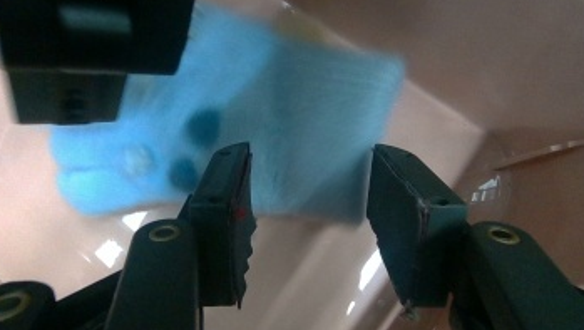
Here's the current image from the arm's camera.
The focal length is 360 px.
**How far from the blue shark-faced glove at [258, 119] is point [10, 114]? Tell me briefly.**
Looks like 4.7 inches.

**Please tell me whether point [345, 307] or point [532, 76] is farther from the camera. Tell me briefly.**
That's point [345, 307].

**How much distance separates the camera from the blue shark-faced glove at [258, 119]? Tell me briefly.**
Estimated at 5.4 inches.

**I need to know if point [271, 283] is closer than 3 inches to the camera. Return a boolean.**
False

**Compute the depth of point [484, 322] in camera coordinates. Tell me briefly.**
Maybe 2.6 inches.

**Could you estimate how far point [10, 114] is from the camera? Tell me briefly.**
Maybe 6.4 inches.

